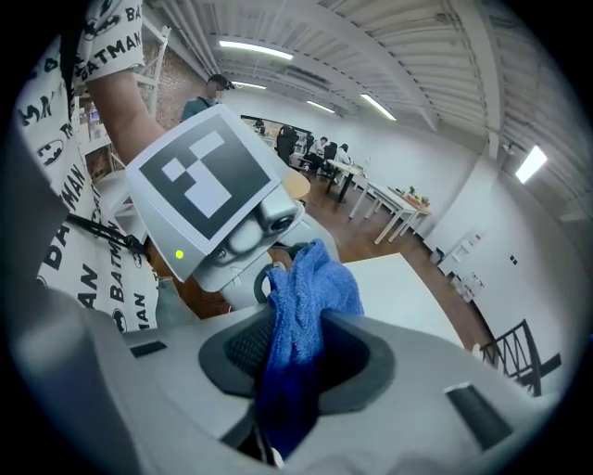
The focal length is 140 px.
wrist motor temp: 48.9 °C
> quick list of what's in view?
A blue cloth, gripper jaws, a handheld device with a black and white marker, people, tables, a railing and ceiling lights.
> Check which of the point at x=342, y=230 and the point at x=248, y=160 is farther from the camera.
point at x=342, y=230
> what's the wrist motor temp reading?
48.9 °C
> I need the actual distance from the point at x=419, y=255 to the spot seen at x=301, y=311, not the on-screen one. Report lengths in m. No need to be exact. Just the number.
3.5
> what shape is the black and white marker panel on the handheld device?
roughly square
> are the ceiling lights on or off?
The ceiling lights are on.
> What distance is the point at x=419, y=255 from the camera at? Report lengths in m. No need to be exact. Just the number.
2.4
